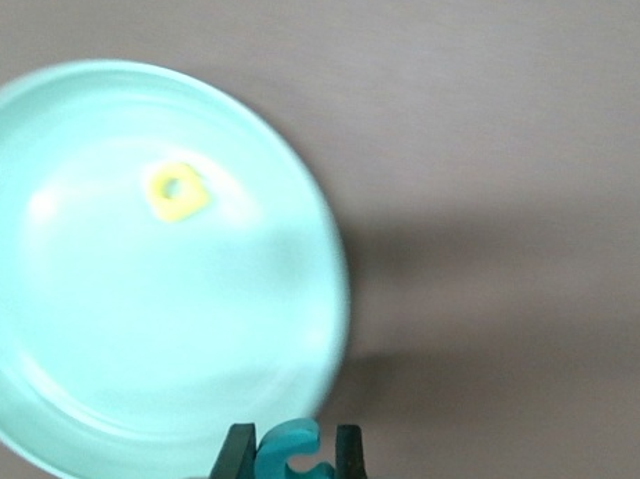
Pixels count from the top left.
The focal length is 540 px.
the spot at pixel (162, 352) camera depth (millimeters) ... 255
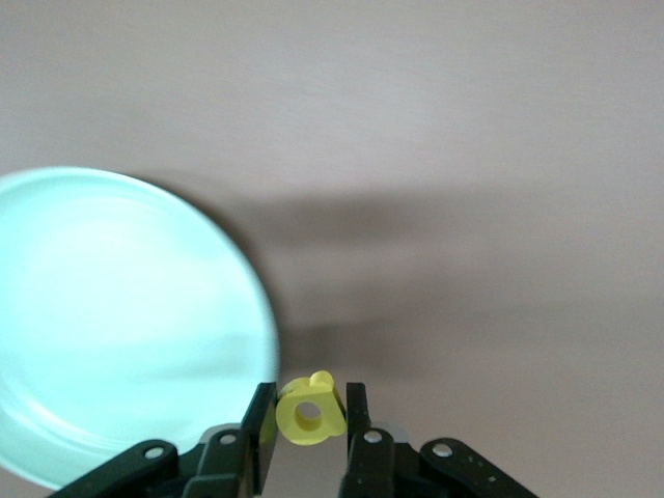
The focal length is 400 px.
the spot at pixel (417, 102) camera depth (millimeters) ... 215
